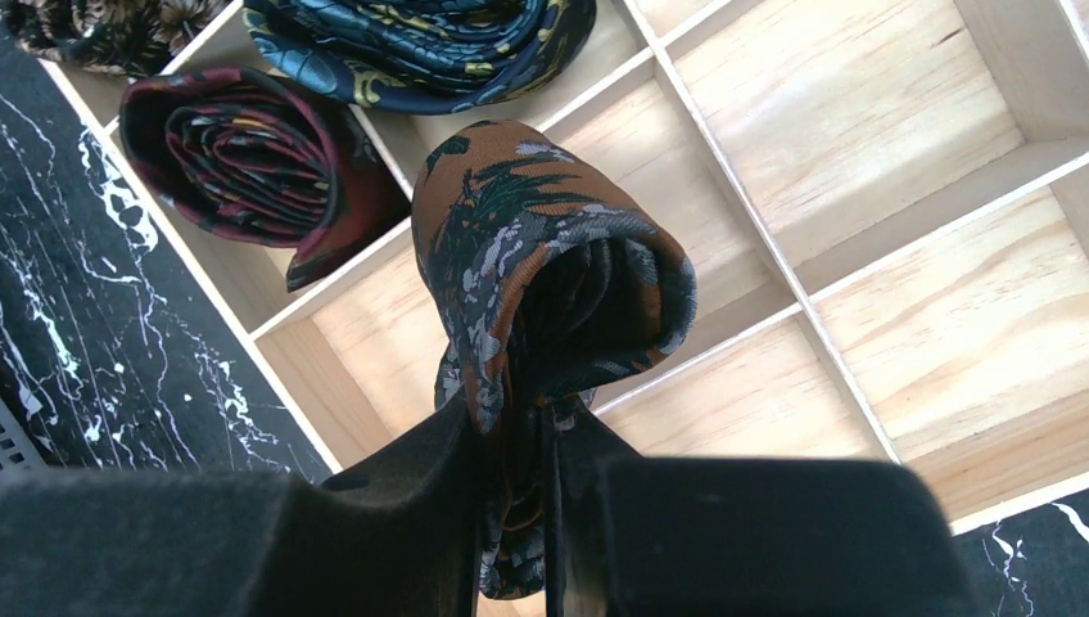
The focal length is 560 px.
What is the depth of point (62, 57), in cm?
23.3
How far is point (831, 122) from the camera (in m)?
0.233
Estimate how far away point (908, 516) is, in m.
0.032
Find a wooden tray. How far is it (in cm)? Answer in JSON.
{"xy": [845, 138], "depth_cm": 23.3}
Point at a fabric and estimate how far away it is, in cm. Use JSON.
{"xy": [410, 57], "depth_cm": 19.6}
